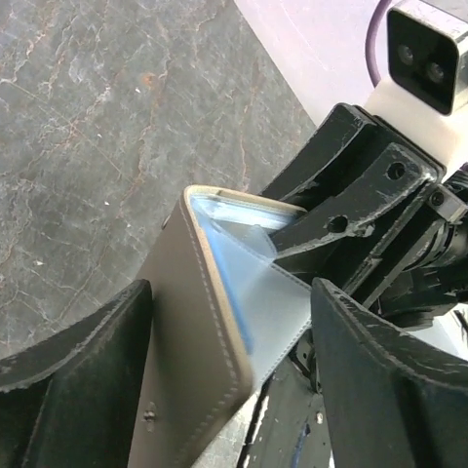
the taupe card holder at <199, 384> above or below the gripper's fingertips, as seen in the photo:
below
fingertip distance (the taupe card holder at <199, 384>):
2 inches
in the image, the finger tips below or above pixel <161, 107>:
below
